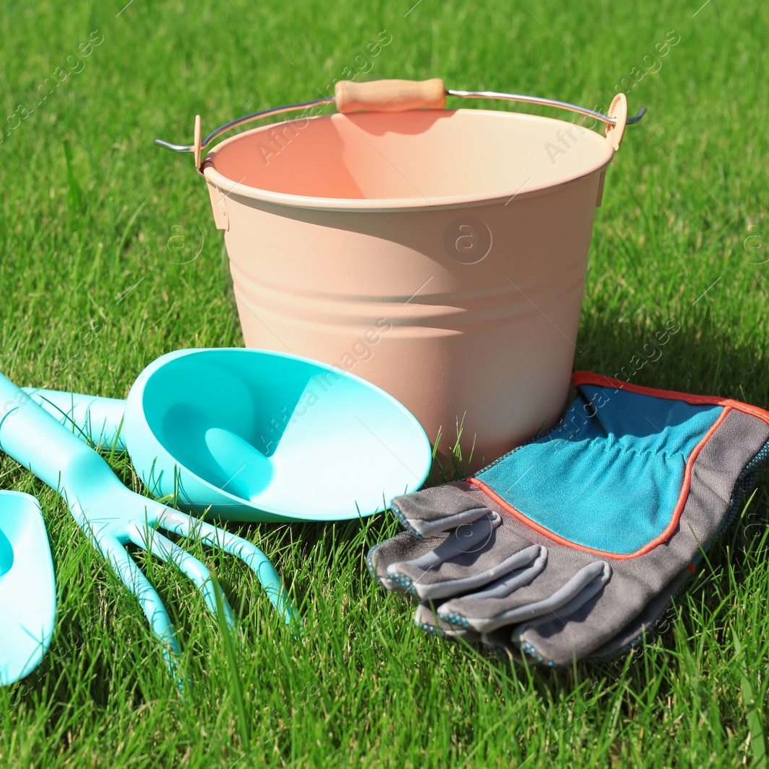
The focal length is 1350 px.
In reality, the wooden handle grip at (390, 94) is 0.020 m wide.
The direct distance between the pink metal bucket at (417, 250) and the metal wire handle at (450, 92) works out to 0.176 m.
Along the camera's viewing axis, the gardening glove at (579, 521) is 0.748 m out.
